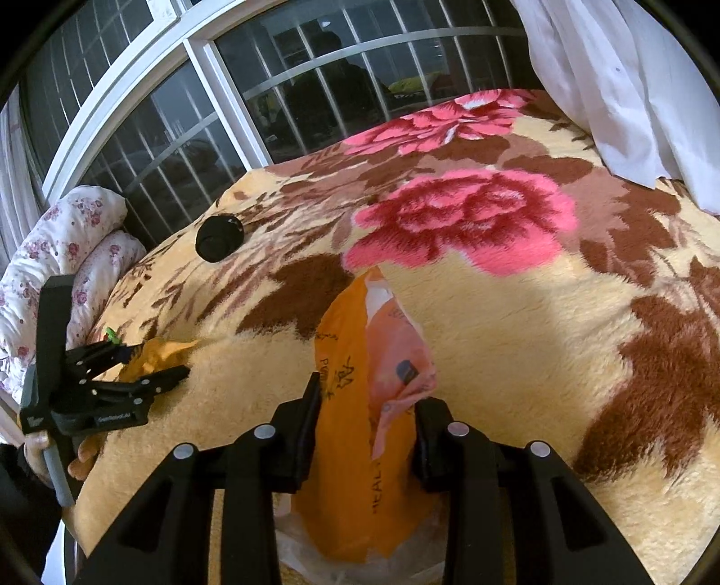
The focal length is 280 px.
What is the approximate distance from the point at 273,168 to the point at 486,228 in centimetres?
46.7

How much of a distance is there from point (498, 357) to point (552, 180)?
21.2 cm

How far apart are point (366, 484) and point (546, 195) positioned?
254mm

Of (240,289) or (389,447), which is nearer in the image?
(389,447)

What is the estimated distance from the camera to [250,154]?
0.482 metres

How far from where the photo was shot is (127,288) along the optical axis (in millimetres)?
431

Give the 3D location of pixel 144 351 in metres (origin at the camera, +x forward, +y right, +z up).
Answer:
(0.195, -0.202, -0.036)

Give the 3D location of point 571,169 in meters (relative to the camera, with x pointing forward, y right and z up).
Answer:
(0.205, 0.226, 0.154)

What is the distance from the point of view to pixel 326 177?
1.258 feet

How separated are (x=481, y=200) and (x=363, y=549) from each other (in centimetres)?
24.8

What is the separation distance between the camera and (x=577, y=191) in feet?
0.592

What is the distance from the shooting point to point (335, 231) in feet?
0.837

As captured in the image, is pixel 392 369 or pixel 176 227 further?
pixel 176 227

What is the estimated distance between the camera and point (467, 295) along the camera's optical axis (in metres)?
0.155

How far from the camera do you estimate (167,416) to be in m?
0.159

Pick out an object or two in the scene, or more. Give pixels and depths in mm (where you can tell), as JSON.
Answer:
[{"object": "white curtain", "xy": [630, 81]}, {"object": "orange plastic bag", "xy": [356, 360], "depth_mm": 88}]

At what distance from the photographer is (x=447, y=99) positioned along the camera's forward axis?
484 millimetres

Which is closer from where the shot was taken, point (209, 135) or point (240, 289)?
point (240, 289)
